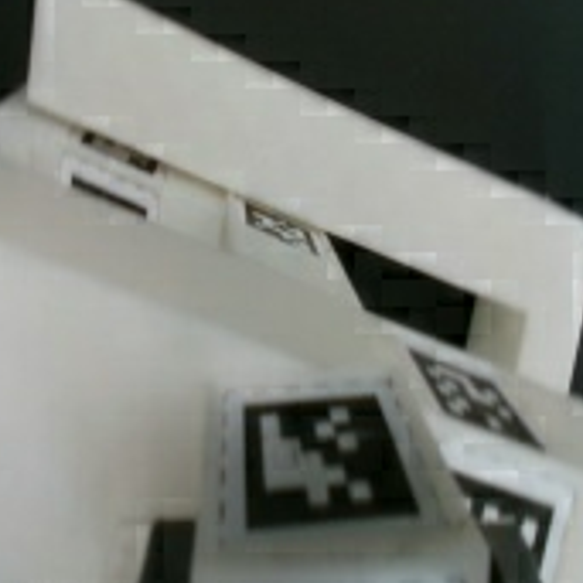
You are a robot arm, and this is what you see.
Question: Find the distance between point (97, 380) and the camera. Answer in inches. Use a full sentence.
Answer: Point (97, 380) is at a depth of 3.3 in.

Question: Please give distance of point (151, 141) from point (151, 86). Answer in inches. Use a full sentence.
Answer: Measured in 3D, the distance from point (151, 141) to point (151, 86) is 0.3 in.

Question: Find the real distance, not the image one, between point (124, 5) and point (63, 233). Answer in inches. Use a full sentence.
Answer: In the real scene, point (124, 5) and point (63, 233) are separated by 2.2 in, point to point.

Question: Identify the one closer to the camera: point (124, 5) or point (1, 318). Use a full sentence.
Answer: In the depth comparison of point (124, 5) and point (1, 318), the closer one is point (1, 318).

Question: Checking: how far is point (151, 141) from my camera right now, in inches? Use a full sentence.
Answer: In camera coordinates, point (151, 141) has a depth of 5.4 in.

Question: Give me the range from the camera to point (151, 86). Answer in inches. Use a full sentence.
Answer: Point (151, 86) appears at a camera distance of 5.4 in.

